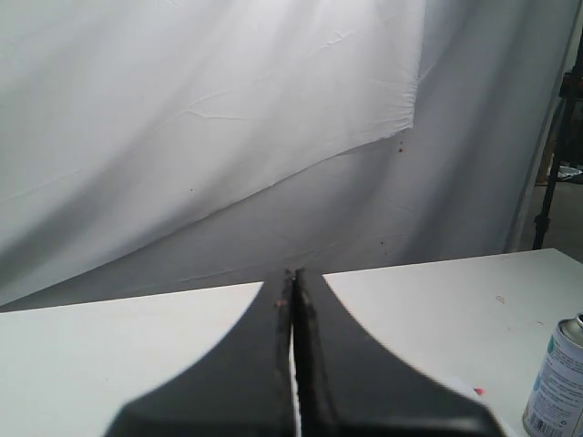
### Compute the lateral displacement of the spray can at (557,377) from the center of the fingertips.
0.261 metres to the right to line up with the spray can at (557,377).

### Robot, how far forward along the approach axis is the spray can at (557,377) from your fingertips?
Approximately 0.254 metres.

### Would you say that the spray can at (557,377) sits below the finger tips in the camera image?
Yes.

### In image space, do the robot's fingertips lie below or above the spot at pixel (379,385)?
The robot's fingertips appear above the spot at pixel (379,385) in the camera image.

